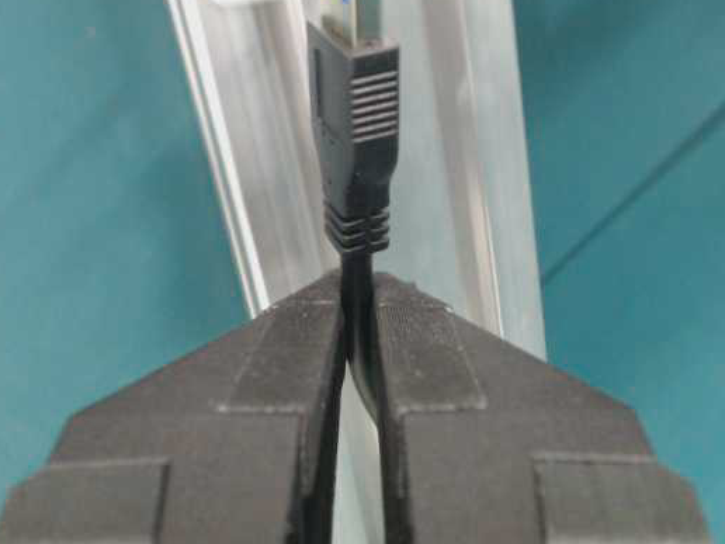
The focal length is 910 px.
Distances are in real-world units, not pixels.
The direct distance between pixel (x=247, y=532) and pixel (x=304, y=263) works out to 12.7 centimetres.
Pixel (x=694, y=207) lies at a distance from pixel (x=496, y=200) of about 7.3 centimetres.
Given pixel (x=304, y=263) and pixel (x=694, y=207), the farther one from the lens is pixel (x=694, y=207).
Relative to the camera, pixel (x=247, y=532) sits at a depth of 6.9 centimetres.
